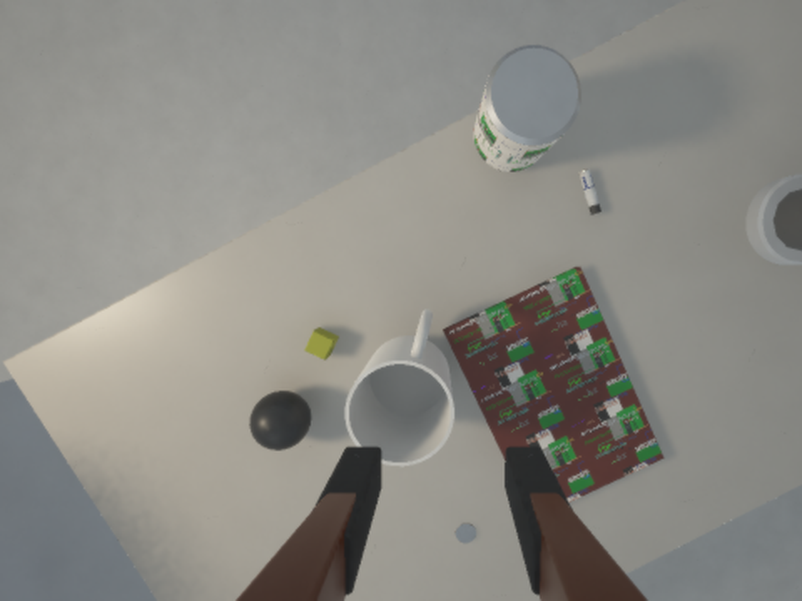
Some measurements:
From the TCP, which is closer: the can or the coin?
The can
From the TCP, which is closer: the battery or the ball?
The ball
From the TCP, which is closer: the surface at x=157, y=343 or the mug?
The mug
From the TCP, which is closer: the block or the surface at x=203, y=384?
The block
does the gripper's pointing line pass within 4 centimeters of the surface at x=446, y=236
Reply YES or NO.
NO
